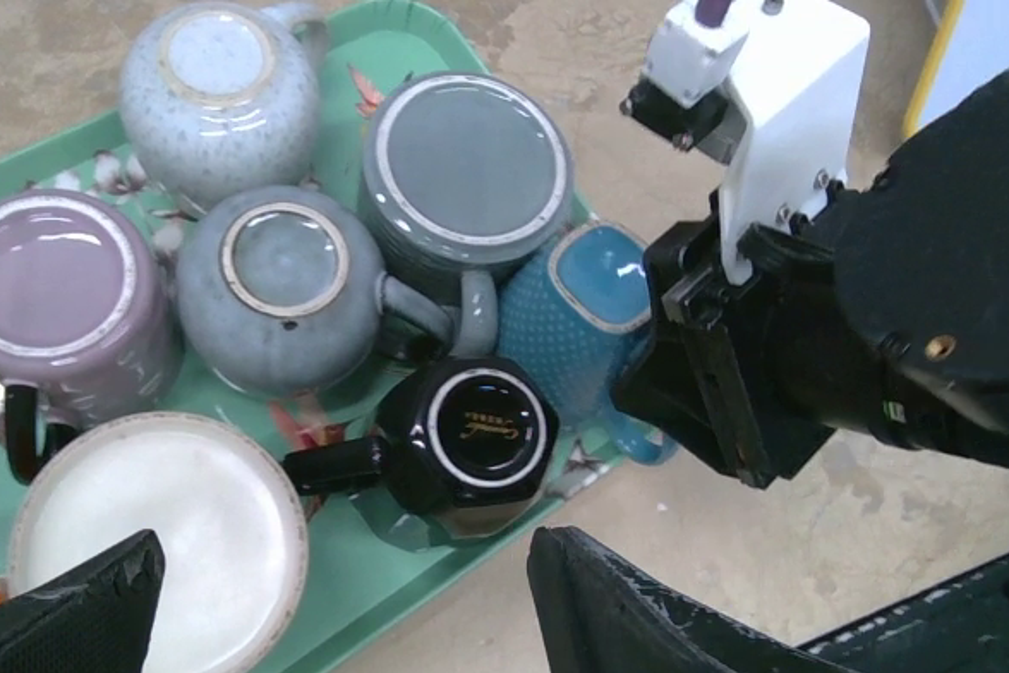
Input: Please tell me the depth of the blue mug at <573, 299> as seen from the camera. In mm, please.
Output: 314 millimeters from the camera.
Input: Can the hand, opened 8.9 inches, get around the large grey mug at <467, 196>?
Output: yes
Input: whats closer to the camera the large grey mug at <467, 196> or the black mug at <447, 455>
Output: The black mug is closest.
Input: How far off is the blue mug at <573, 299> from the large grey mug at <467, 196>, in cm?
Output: Estimated: 7.2 centimeters.
